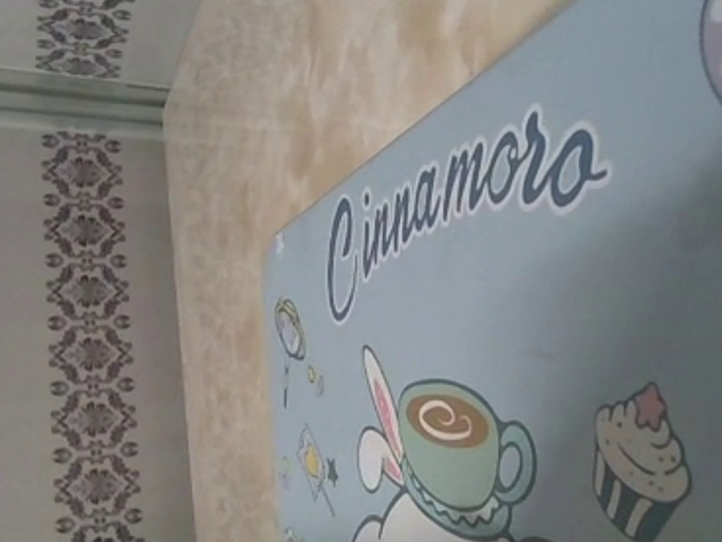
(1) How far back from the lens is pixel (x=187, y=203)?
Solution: 0.67 m
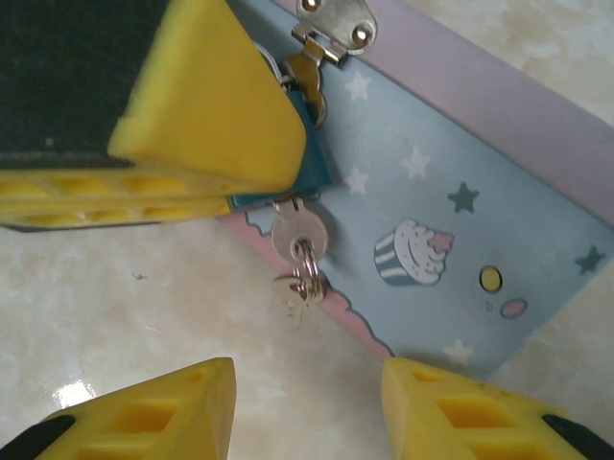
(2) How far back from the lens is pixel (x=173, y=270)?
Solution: 0.21 m
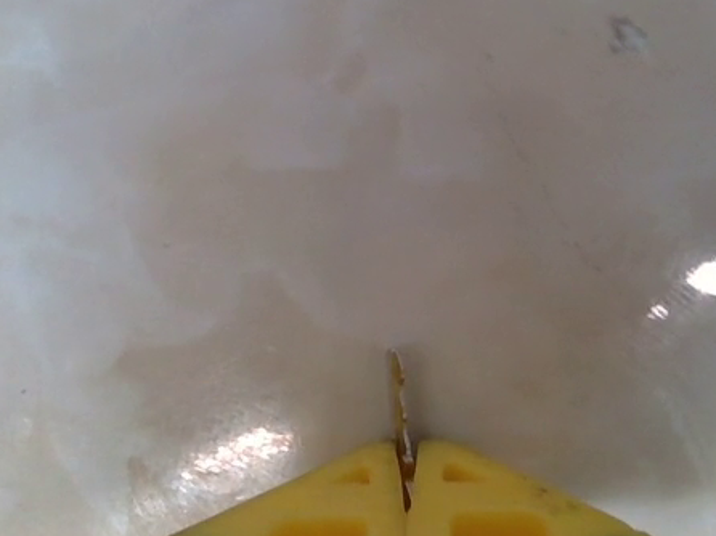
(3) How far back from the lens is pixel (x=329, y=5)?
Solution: 0.07 m
